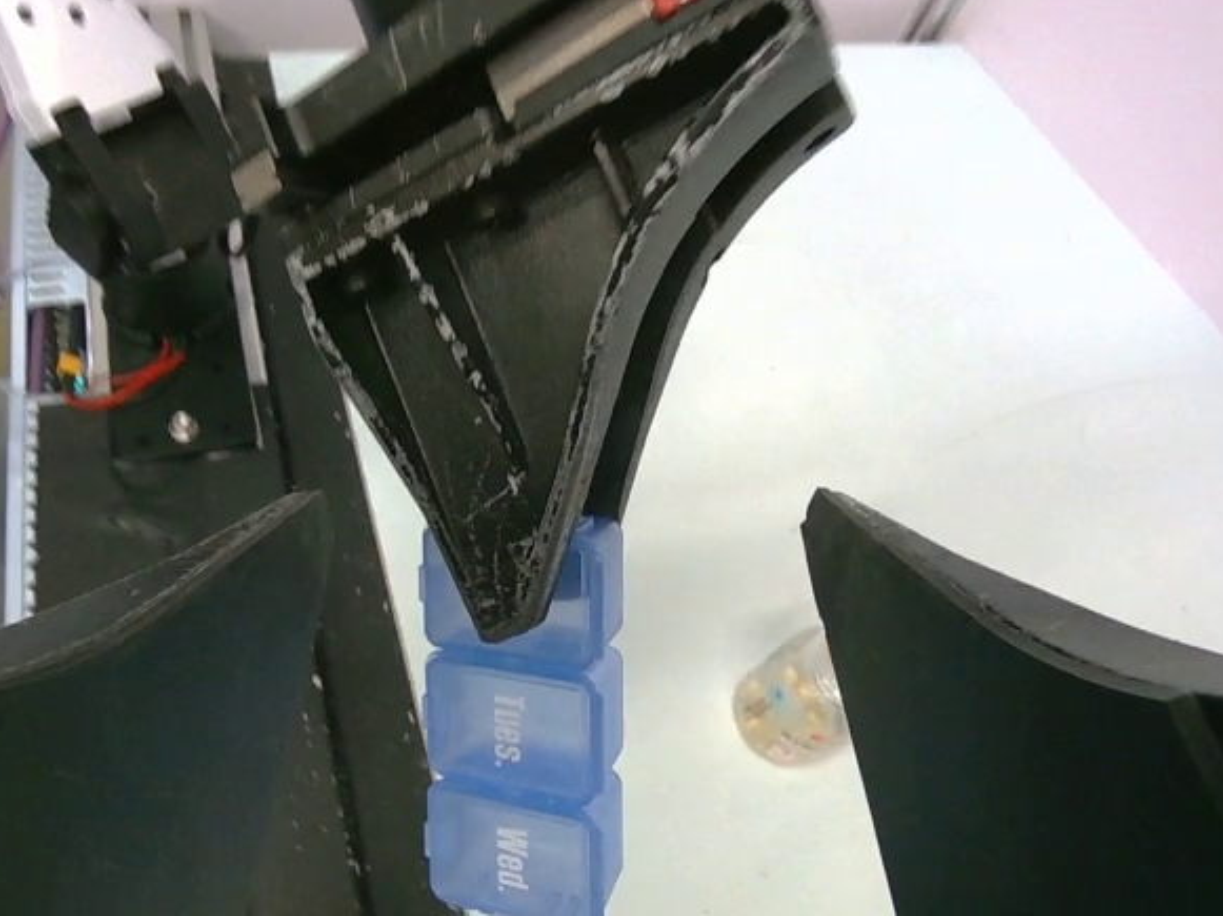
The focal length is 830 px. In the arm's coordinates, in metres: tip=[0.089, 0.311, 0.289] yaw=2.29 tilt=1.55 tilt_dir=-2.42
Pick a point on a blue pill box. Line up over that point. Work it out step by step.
Blue pill box: pixel (508, 858)
Going straight down, the gripper lands at: (562, 518)
Error right in the image ≈ -0.001 m
Error up in the image ≈ -0.047 m
Image right, in the arm's axes = (cos(yaw), sin(yaw)) = (cos(2.29), sin(2.29)) = (-0.659, 0.752)
Image up, in the arm's axes = (-sin(yaw), cos(yaw)) = (-0.752, -0.659)
Move = error right × image right + error up × image up = -0.001 × (-0.659, 0.752) + (-0.047) × (-0.752, -0.659) = (0.036, 0.030) m
Goal = tip + move = (0.089, 0.311) + (0.036, 0.030) = (0.125, 0.341) m
Distance to move = √(0.036² + 0.030²) = 0.047 m
Lined up to begin with (within 0.02 m)? 0.047 ≥ 0.02, so no
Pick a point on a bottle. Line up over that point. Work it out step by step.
Bottle: pixel (788, 700)
Going straight down, the gripper lands at: (562, 518)
Error right in the image ≈ 0.136 m
Error up in the image ≈ 0.046 m, ignoring height (the point only appears below the landing spot because of the viewpoint)
Image right, in the arm's axes = (cos(yaw), sin(yaw)) = (cos(2.29), sin(2.29)) = (-0.659, 0.752)
Image up, in the arm's axes = (-sin(yaw), cos(yaw)) = (-0.752, -0.659)
Move = error right × image right + error up × image up = 0.136 × (-0.659, 0.752) + 0.046 × (-0.752, -0.659) = (-0.124, 0.072) m
Goal = tip + move = (0.089, 0.311) + (-0.124, 0.072) = (-0.035, 0.383) m
Distance to move = √((-0.124)² + 0.072²) = 0.143 m
Lined up to begin with (within 0.02 m)? 0.143 ≥ 0.02, so no
